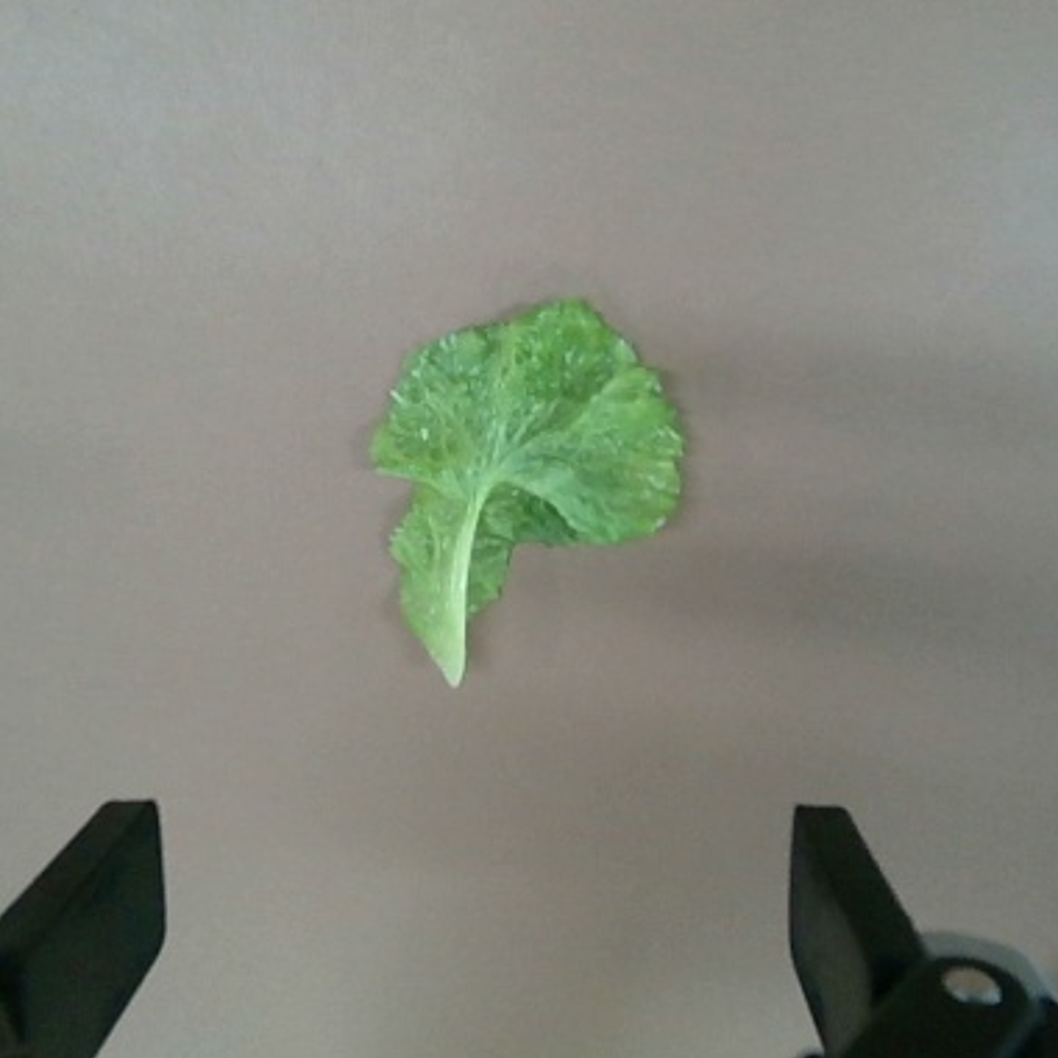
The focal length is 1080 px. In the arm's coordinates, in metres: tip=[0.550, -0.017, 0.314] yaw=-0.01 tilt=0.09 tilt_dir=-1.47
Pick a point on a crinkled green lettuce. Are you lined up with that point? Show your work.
Crinkled green lettuce: at (530, 432)
Spot straight below the gripper: (511, 478)
Error right in the picture ≈ 0.009 m
Error up in the picture ≈ 0.019 m
Picture right, in the arm's axes = (cos(yaw), sin(yaw)) = (cos(-0.01), sin(-0.01)) = (1.000, -0.010)
Picture up, in the arm's axes = (-sin(yaw), cos(yaw)) = (0.010, 1.000)
Move = error right · picture right + error up · picture up = 0.009 · (1.000, -0.010) + 0.019 · (0.010, 1.000) = (0.009, 0.019) m
Target = tip + move = (0.550, -0.017) + (0.009, 0.019) = (0.559, 0.002) m
Length of the move = √(0.009² + 0.019²) = 0.021 m
Lined up (within 0.02 m)? 0.021 ≥ 0.02, so no
